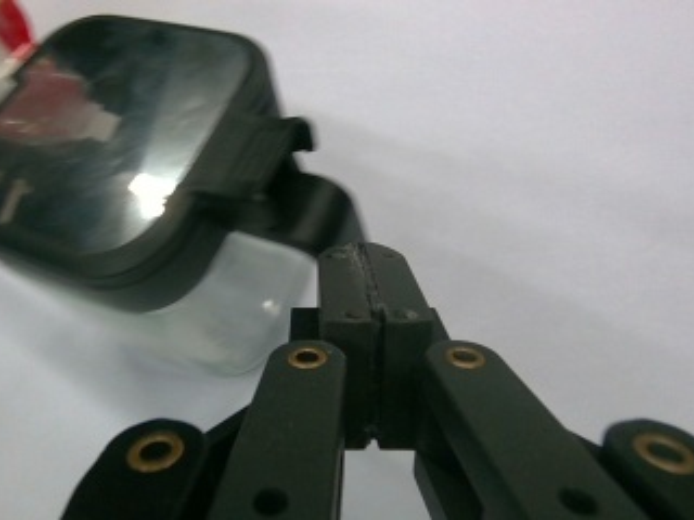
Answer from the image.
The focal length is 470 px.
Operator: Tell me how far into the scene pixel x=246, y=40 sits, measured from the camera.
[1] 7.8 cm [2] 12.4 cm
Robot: [2] 12.4 cm
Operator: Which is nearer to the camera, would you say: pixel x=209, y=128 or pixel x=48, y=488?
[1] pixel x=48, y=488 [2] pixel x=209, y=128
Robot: [2] pixel x=209, y=128
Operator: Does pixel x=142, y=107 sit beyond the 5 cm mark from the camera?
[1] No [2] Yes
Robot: [2] Yes
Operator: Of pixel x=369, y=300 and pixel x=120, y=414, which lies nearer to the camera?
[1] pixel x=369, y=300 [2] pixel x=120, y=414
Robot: [1] pixel x=369, y=300
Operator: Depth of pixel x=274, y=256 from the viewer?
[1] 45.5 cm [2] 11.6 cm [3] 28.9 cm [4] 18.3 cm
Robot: [4] 18.3 cm
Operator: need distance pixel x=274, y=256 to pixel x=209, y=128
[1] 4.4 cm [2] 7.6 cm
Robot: [2] 7.6 cm
